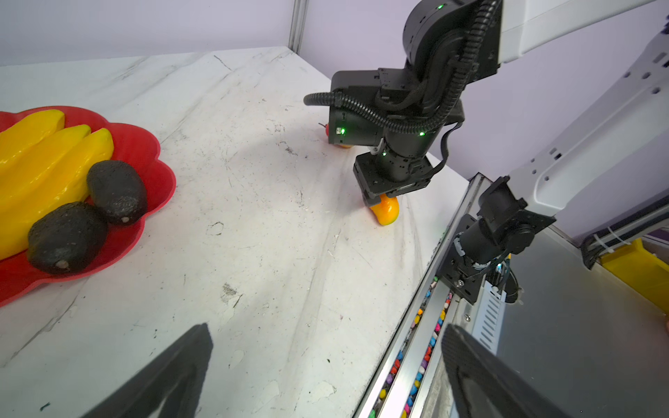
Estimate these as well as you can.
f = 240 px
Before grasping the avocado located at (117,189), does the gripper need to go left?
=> Yes
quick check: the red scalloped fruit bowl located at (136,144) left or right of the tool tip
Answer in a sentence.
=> The red scalloped fruit bowl located at (136,144) lies to the gripper's left.
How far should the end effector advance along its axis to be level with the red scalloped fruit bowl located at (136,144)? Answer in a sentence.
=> Looking down the gripper's axis, the fingertips are behind the red scalloped fruit bowl located at (136,144) by 26cm.
